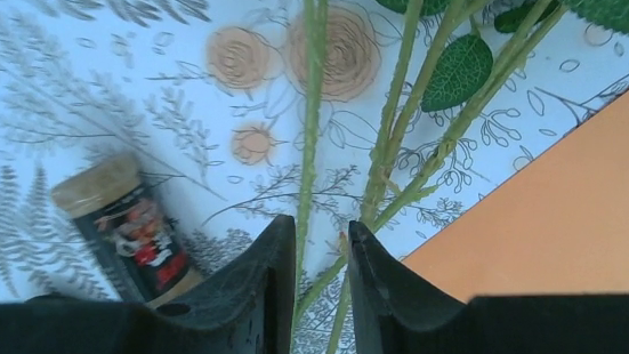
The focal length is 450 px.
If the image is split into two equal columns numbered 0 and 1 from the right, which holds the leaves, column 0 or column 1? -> Column 0.
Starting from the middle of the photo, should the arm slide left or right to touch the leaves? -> Right.
